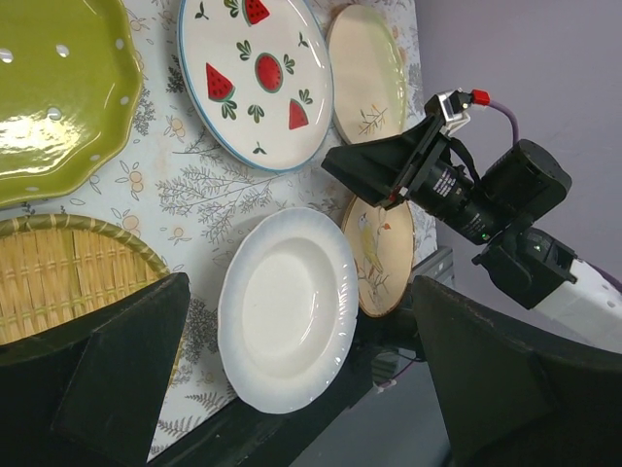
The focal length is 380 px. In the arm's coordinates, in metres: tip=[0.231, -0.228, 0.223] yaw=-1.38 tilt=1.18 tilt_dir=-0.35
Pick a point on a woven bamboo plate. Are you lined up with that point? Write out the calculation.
Woven bamboo plate: pixel (68, 267)
Where the gripper would land if lowered straight down: (96, 267)
Offset right in the image ≈ -0.017 m
Offset up in the image ≈ 0.001 m
Image right, in the arm's axes = (cos(yaw), sin(yaw)) = (cos(-1.38), sin(-1.38)) = (0.190, -0.982)
Image up, in the arm's axes = (-sin(yaw), cos(yaw)) = (0.982, 0.190)
Move = offset right × image right + offset up × image up = -0.017 × (0.190, -0.982) + 0.001 × (0.982, 0.190) = (-0.002, 0.017) m
New position = tip + move = (0.231, -0.228) + (-0.002, 0.017) = (0.229, -0.211) m
Length of the move = √((-0.002)² + 0.017²) = 0.017 m
Lined up (within 0.02 m)? 0.017 < 0.02, so yes
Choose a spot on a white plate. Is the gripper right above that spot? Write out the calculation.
White plate: pixel (288, 306)
Where the gripper would land if lowered straight down: (96, 267)
Offset right in the image ≈ 0.205 m
Offset up in the image ≈ -0.049 m
Image right, in the arm's axes = (cos(yaw), sin(yaw)) = (cos(-1.38), sin(-1.38)) = (0.190, -0.982)
Image up, in the arm's axes = (-sin(yaw), cos(yaw)) = (0.982, 0.190)
Move = offset right × image right + offset up × image up = 0.205 × (0.190, -0.982) + (-0.049) × (0.982, 0.190) = (-0.009, -0.211) m
New position = tip + move = (0.231, -0.228) + (-0.009, -0.211) = (0.222, -0.439) m
Length of the move = √((-0.009)² + (-0.211)²) = 0.211 m
Lined up (within 0.02 m)? 0.211 ≥ 0.02, so no
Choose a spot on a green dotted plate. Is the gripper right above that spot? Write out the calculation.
Green dotted plate: pixel (70, 72)
Where the gripper would land if lowered straight down: (96, 267)
Offset right in the image ≈ -0.021 m
Offset up in the image ≈ 0.134 m
Image right, in the arm's axes = (cos(yaw), sin(yaw)) = (cos(-1.38), sin(-1.38)) = (0.190, -0.982)
Image up, in the arm's axes = (-sin(yaw), cos(yaw)) = (0.982, 0.190)
Move = offset right × image right + offset up × image up = -0.021 × (0.190, -0.982) + 0.134 × (0.982, 0.190) = (0.128, 0.046) m
New position = tip + move = (0.231, -0.228) + (0.128, 0.046) = (0.359, -0.182) m
Length of the move = √(0.128² + 0.046²) = 0.136 m
Lined up (within 0.02 m)? 0.136 ≥ 0.02, so no
